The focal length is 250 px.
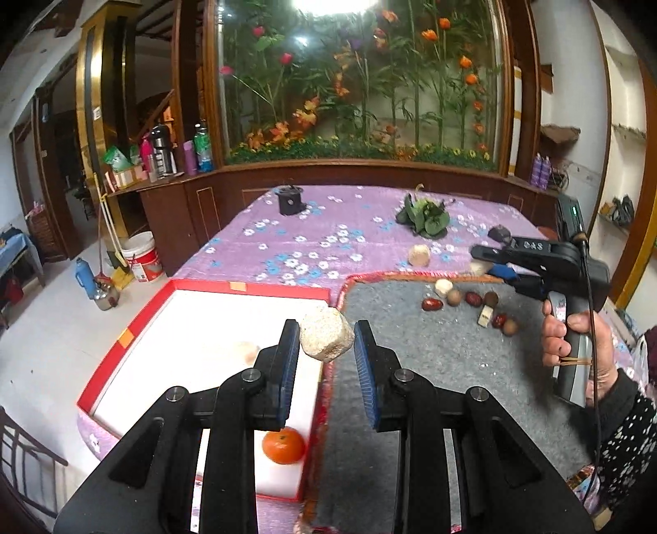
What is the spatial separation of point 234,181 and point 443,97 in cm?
141.3

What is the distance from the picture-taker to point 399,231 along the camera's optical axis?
1.790 feet

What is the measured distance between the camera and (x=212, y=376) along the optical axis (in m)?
0.24

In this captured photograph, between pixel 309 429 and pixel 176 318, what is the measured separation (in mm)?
253

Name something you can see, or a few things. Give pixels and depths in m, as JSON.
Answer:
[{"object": "red-rimmed white box", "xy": [156, 353], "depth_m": 0.260}, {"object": "purple flowered cloth", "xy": [308, 238], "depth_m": 0.524}, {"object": "pale beige chunk", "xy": [327, 340], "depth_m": 0.101}, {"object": "orange mandarin", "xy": [283, 445], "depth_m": 0.156}]

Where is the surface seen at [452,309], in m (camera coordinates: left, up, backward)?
(-0.183, -0.058, -0.328)

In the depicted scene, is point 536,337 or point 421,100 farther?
point 421,100

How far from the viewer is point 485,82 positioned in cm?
101.6

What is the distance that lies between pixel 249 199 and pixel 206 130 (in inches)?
21.27

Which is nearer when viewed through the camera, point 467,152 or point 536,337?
point 536,337

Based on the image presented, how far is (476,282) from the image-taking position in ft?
1.21

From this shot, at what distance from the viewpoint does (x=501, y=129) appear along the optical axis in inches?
44.64

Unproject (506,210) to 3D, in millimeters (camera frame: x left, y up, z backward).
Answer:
(-594, 187, -655)

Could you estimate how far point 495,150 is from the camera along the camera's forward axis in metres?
1.24

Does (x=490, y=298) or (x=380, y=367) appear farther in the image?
(x=490, y=298)

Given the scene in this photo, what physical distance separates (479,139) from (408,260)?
1.42m

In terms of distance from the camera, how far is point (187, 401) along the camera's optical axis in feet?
0.20

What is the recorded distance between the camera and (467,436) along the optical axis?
4.9 cm
